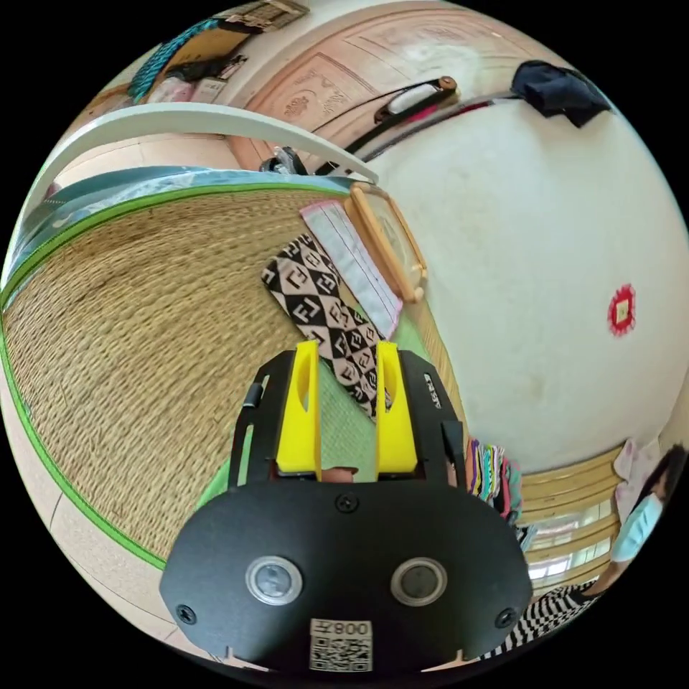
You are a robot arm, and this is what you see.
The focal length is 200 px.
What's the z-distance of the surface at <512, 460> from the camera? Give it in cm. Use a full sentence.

Along the camera's viewing axis, the surface at <512, 460> is 106.3 cm out.

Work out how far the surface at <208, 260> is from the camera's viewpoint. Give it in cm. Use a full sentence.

The surface at <208, 260> lies at roughly 20.2 cm from the camera.

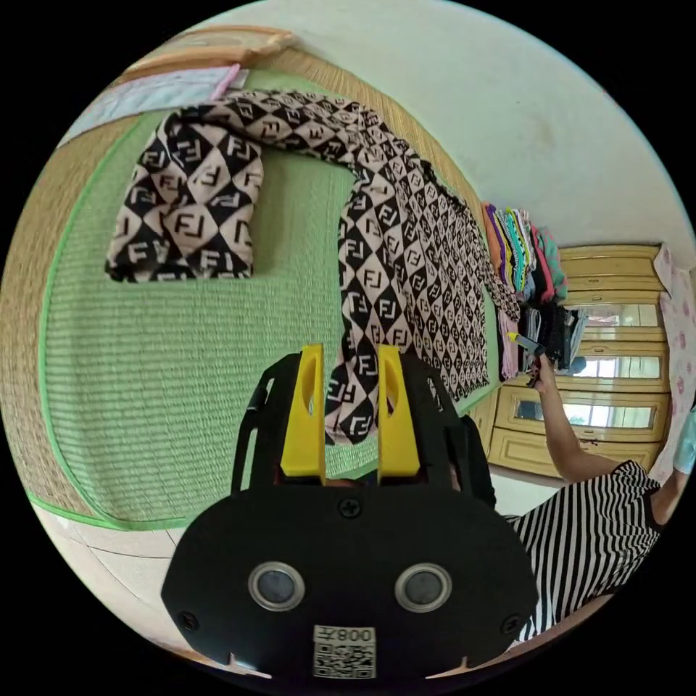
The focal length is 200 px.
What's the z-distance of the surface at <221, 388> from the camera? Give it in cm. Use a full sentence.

Along the camera's viewing axis, the surface at <221, 388> is 15.0 cm out.

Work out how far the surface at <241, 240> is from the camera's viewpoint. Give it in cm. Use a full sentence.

The surface at <241, 240> lies at roughly 15.1 cm from the camera.

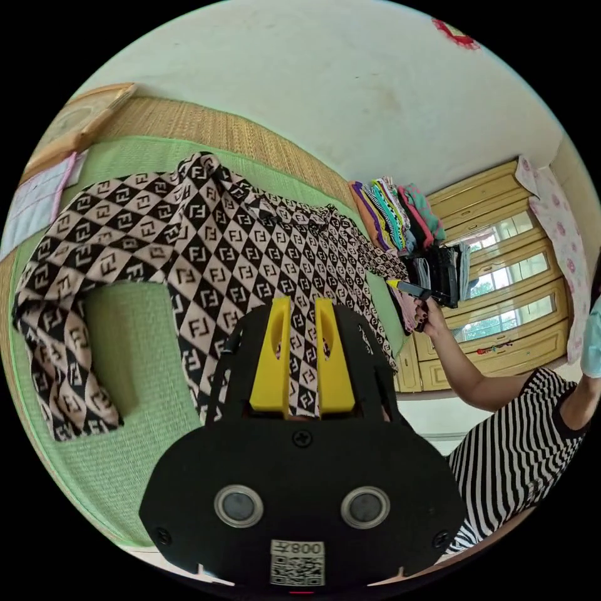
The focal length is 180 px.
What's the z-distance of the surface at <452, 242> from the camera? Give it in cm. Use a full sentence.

Along the camera's viewing axis, the surface at <452, 242> is 113.2 cm out.

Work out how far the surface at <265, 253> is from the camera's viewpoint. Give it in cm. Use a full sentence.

The surface at <265, 253> lies at roughly 32.0 cm from the camera.

